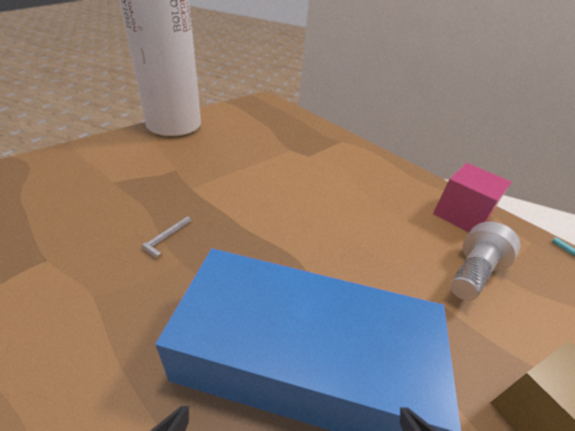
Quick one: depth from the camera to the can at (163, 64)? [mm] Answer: 276
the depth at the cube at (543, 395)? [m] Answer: 0.134
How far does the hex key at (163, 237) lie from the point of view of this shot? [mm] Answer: 219
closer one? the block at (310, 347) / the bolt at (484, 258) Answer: block
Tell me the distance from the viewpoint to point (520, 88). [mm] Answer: 489
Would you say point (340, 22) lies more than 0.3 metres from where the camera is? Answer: Yes.
